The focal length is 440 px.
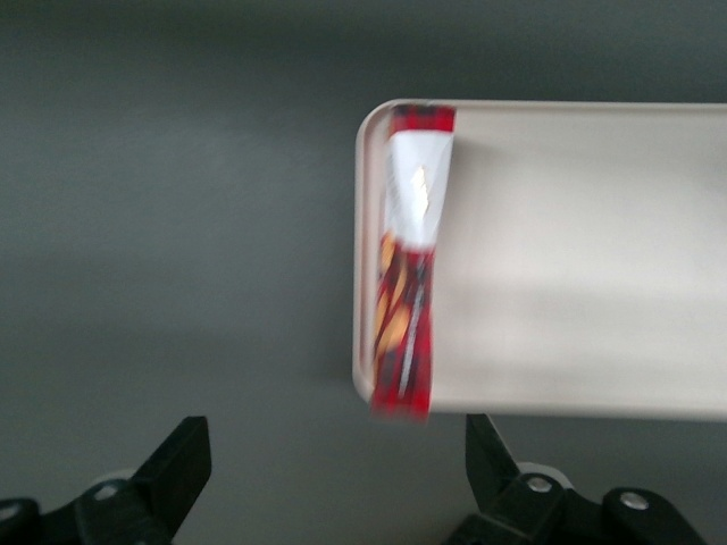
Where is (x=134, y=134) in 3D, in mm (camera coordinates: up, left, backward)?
(125, 202, -381)

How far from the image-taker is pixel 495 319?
0.388m

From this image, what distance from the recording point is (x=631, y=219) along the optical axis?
0.370 meters

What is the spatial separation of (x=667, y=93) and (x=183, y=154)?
1.331ft

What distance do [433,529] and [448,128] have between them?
0.371 m

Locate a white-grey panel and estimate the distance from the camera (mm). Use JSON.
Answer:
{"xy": [415, 193], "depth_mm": 276}

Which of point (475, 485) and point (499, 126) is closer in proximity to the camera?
point (475, 485)

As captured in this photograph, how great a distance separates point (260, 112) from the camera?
37.3cm

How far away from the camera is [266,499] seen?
1.410 ft

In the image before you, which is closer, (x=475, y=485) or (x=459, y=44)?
(x=475, y=485)

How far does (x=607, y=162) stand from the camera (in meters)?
0.363

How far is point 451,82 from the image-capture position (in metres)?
0.362

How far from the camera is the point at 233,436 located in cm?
42.1

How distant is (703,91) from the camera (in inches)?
13.89

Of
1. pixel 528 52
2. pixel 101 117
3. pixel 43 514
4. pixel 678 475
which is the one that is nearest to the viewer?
pixel 43 514

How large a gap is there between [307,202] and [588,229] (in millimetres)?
242

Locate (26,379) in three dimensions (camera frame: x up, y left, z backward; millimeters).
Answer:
(-98, 328, -422)

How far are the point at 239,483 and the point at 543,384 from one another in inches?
11.99
